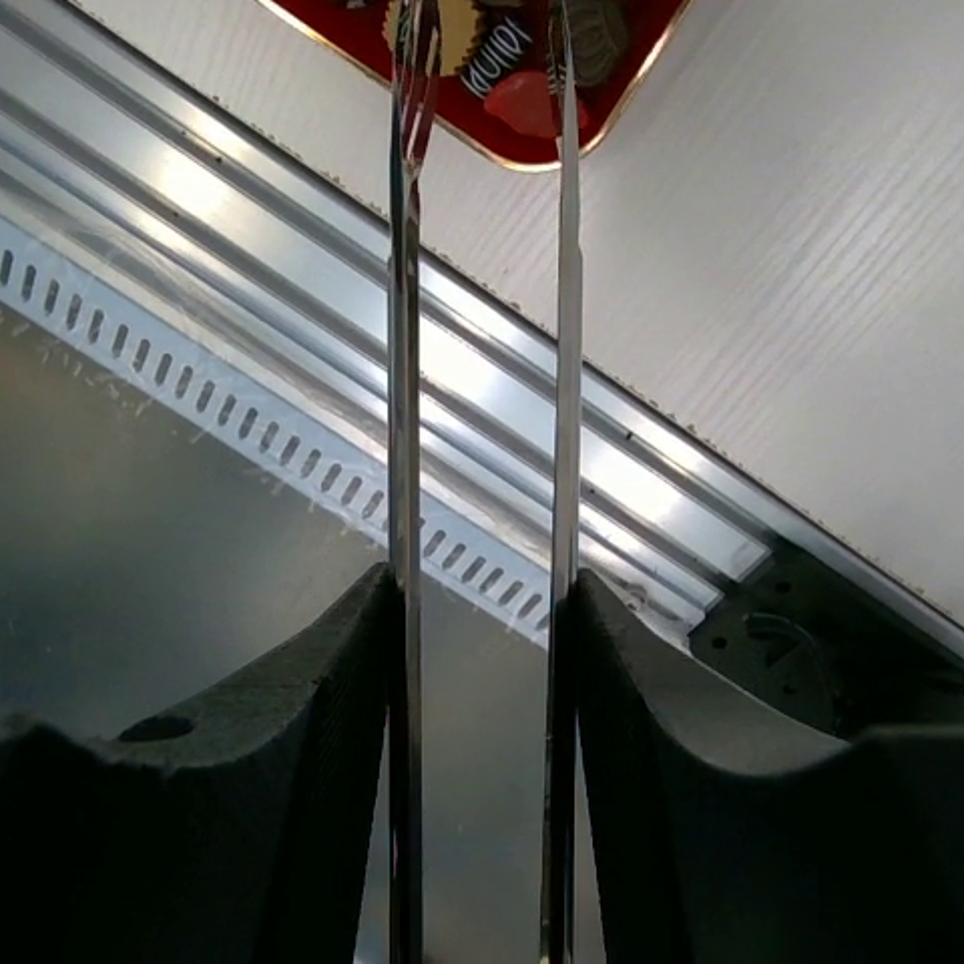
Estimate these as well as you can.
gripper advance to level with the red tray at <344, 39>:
18.5 cm
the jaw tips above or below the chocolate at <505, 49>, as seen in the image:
below
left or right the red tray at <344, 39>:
left
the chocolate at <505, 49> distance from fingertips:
18.3 cm
